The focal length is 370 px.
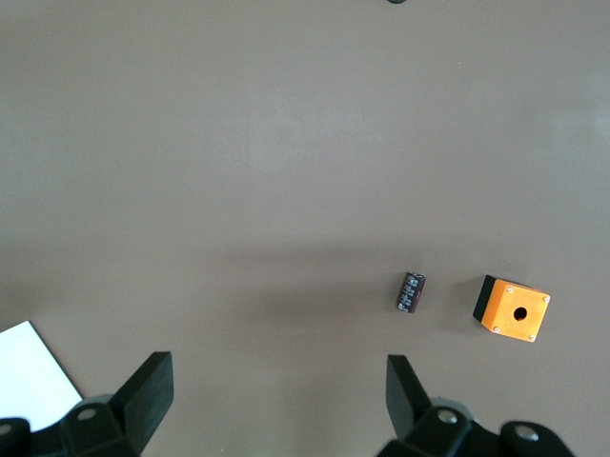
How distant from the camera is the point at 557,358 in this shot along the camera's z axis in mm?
626

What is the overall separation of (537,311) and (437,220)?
0.199m

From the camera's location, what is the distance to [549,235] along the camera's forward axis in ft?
1.958

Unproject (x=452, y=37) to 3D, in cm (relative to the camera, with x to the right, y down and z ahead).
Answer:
(22.0, -29.3, 55.6)

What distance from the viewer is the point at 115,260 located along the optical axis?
0.604 meters

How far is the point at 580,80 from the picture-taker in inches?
22.22

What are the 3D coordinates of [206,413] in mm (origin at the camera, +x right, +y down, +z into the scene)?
(-177, 322, 641)

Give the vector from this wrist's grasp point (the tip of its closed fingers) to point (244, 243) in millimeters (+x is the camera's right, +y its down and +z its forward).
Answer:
(-91, -38, 436)

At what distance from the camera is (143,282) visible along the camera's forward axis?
609 mm

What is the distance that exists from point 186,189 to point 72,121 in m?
0.205

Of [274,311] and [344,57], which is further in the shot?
[274,311]

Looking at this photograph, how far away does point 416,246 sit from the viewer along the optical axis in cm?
60.0

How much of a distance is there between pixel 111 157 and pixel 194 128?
143 millimetres

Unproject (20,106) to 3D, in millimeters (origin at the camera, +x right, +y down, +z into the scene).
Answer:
(-448, -194, 570)

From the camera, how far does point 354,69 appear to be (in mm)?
563

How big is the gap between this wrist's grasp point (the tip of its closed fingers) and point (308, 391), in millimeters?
520

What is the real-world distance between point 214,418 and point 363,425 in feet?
0.857

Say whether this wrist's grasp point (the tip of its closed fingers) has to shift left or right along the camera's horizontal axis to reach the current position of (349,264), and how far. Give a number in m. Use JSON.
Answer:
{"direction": "right", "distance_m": 0.079}

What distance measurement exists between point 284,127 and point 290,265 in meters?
0.220

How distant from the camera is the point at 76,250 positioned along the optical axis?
602 mm

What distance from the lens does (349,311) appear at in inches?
24.21

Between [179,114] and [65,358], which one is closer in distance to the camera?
[179,114]

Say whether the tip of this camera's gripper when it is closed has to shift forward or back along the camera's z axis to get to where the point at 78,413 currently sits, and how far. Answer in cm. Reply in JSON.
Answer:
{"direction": "back", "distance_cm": 5.6}

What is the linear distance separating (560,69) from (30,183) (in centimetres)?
85.2

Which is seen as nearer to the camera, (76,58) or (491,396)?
(76,58)
